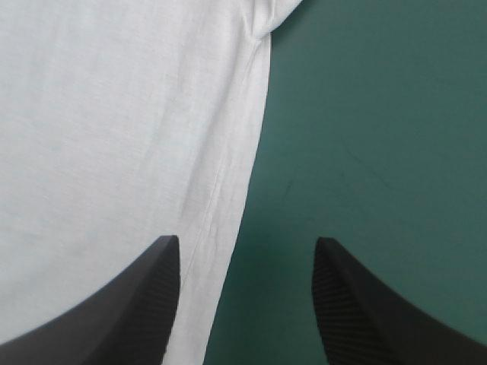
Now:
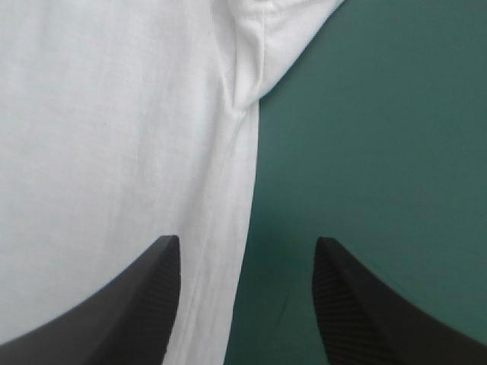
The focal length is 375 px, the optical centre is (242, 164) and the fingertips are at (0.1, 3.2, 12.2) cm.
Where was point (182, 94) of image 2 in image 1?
[212, 28]
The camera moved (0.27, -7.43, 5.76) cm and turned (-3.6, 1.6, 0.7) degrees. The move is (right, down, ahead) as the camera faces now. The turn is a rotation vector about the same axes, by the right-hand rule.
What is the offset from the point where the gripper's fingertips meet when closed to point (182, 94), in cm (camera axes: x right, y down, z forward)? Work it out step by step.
Same point in image 1: (212, 28)
Lens distortion: small
Without the rotation = (212, 28) rotated by (3.6, -1.6, -0.7) degrees = (199, 1)
Shift in y = 1 - 94 = -93 px
Pixels from centre = 1 - 164 = -163 px
Depth = (focal length * move down - pixels from centre * move ahead) / shift = (375 * (-7.43) - (-163) * 5.76) / (-93) = (-2786.25 - (-938.88)) / (-93) = -1847.37 / (-93) = 19.9 cm
Right of the camera = (x - centre x) * depth / focal length = (182 - 242) * 19.9 / 375 = -3.2 cm
Down from the camera = (y - centre y) * depth / focal length = (94 - 164) * 19.9 / 375 = -3.7 cm
From the fingertips = (right, down, depth) - fingertips = (-3.2, -3.7, 19.9) - (0.1, 3.2, 12.2) = (-3.3, -6.9, 7.7) cm
Would the fingertips close on that exact spot? no
